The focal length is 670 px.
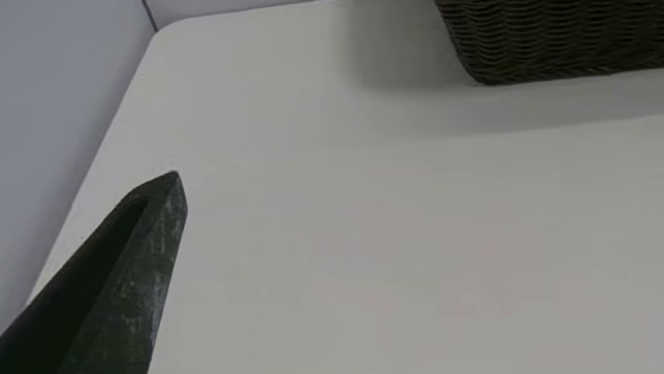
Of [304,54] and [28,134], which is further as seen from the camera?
[304,54]

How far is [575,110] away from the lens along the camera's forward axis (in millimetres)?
412

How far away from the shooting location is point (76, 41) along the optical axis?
48.9 centimetres

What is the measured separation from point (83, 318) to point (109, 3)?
19.75 inches

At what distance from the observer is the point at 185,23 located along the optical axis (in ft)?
1.999

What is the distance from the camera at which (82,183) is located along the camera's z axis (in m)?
0.480

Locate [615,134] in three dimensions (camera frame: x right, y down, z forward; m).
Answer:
(0.170, -0.031, 0.388)

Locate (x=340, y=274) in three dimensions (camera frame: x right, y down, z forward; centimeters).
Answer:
(0.5, 4.6, 35.1)

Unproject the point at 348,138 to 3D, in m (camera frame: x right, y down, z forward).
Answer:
(0.012, -0.031, 0.437)

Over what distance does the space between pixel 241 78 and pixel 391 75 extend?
0.119 m

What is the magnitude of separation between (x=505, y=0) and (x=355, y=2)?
0.720ft

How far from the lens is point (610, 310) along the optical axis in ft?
0.983

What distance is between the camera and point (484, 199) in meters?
0.371

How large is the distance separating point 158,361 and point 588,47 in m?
0.313

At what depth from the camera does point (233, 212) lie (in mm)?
406

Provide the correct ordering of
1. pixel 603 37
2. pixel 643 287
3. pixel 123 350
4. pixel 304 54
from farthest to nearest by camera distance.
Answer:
pixel 304 54, pixel 603 37, pixel 643 287, pixel 123 350

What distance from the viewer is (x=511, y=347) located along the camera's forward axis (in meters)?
0.297

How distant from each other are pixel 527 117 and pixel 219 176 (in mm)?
199

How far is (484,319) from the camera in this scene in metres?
0.311

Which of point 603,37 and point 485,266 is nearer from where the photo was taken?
point 485,266

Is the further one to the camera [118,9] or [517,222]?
[118,9]

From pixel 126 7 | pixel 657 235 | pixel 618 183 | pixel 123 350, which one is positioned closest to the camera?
pixel 123 350
